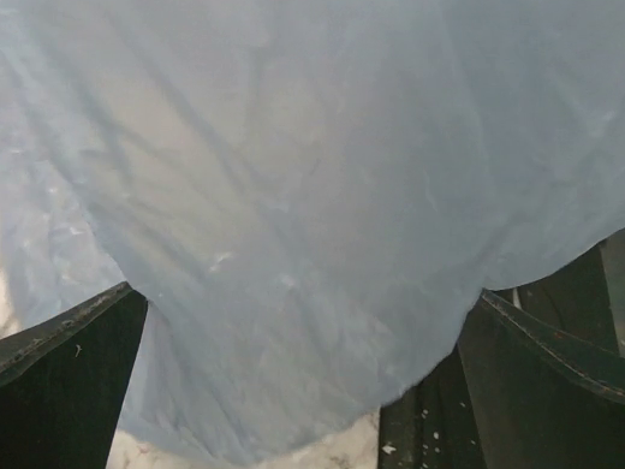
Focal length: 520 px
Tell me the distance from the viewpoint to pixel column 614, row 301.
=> 33.6 cm.
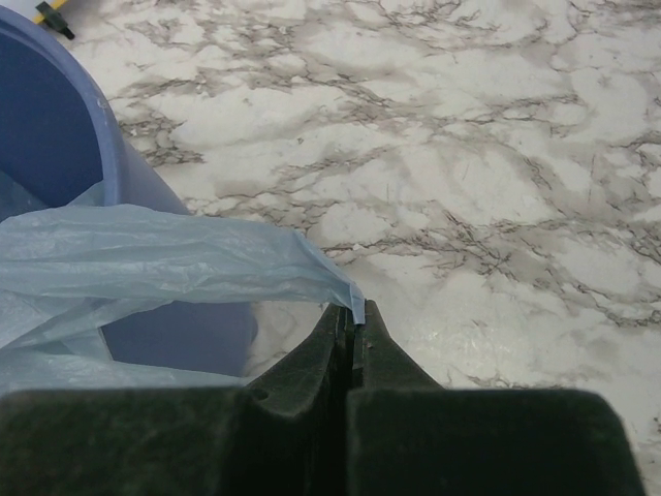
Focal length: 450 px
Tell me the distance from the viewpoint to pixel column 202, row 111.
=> 50.9 cm.
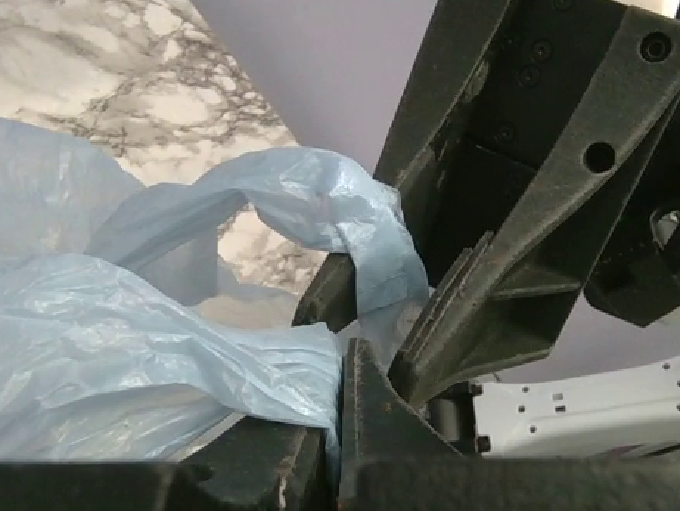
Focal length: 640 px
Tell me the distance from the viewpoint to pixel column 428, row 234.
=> 20.3 cm.
